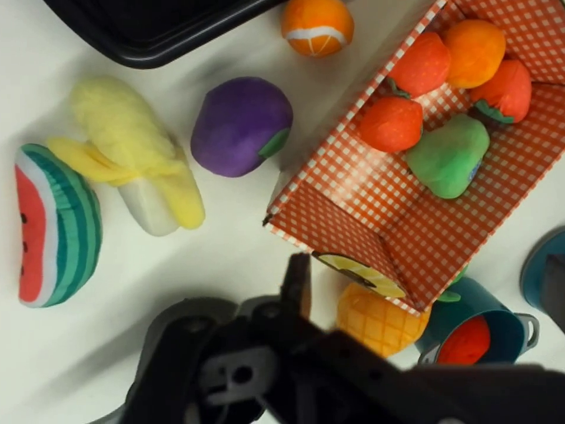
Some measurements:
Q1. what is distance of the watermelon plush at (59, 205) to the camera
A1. approx. 31.7 cm

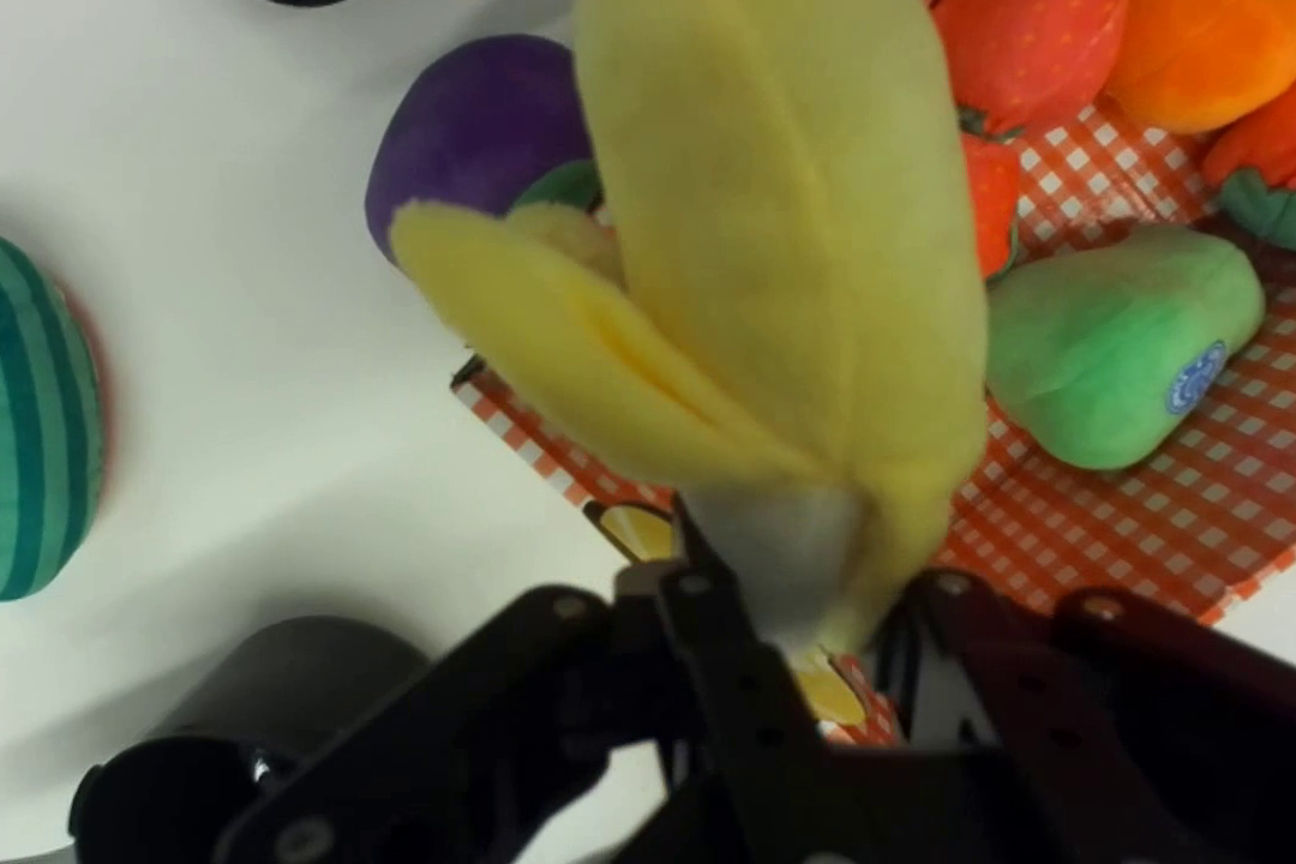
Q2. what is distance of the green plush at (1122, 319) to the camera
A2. approx. 23.8 cm

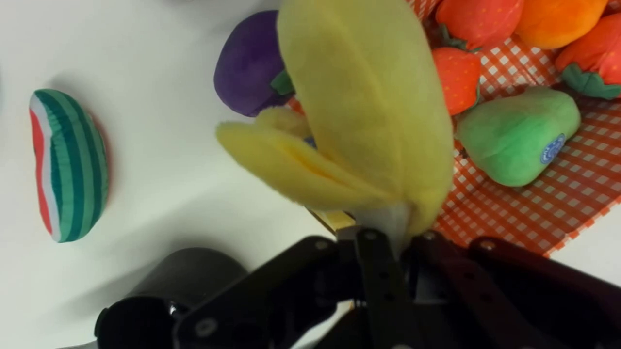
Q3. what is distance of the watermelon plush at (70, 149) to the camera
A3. approx. 28.4 cm

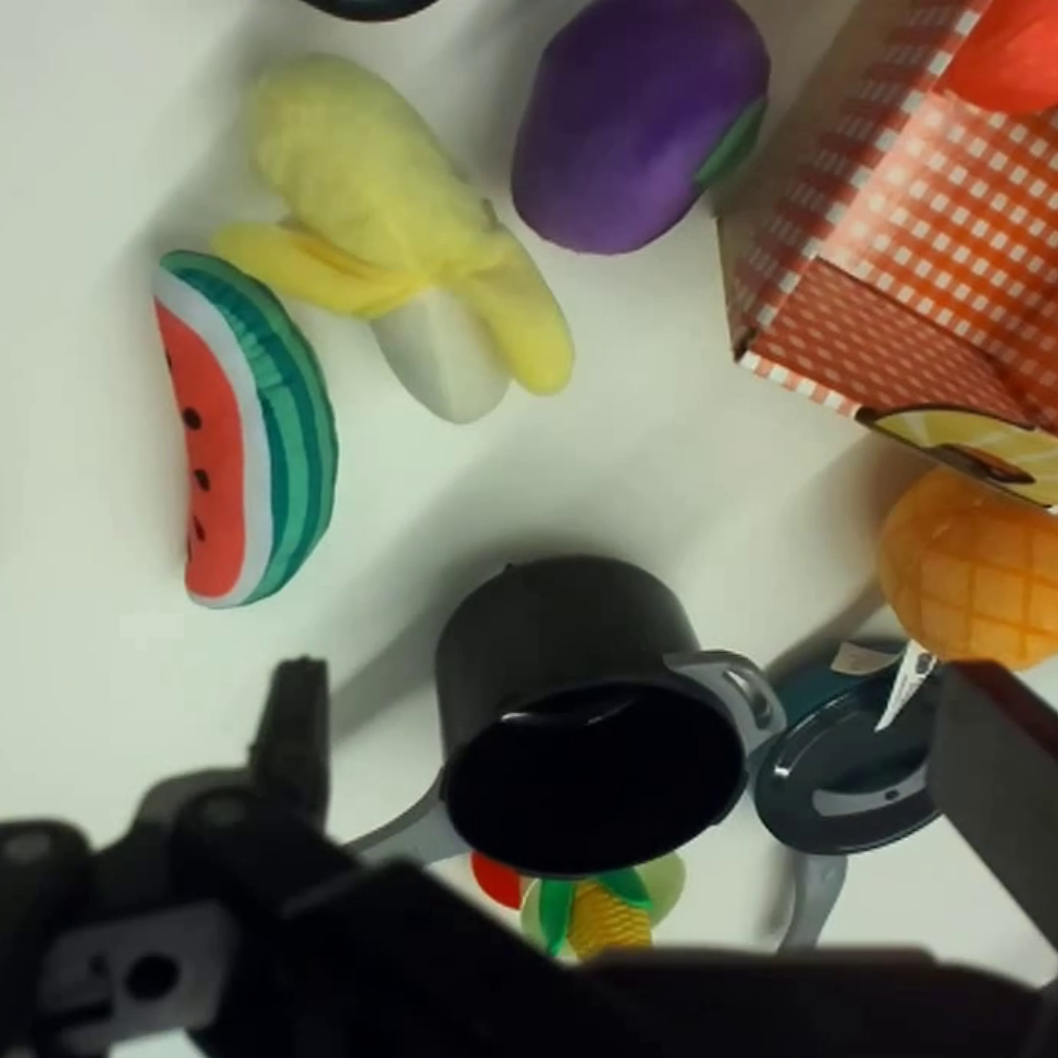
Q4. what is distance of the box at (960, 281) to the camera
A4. approx. 42.7 cm

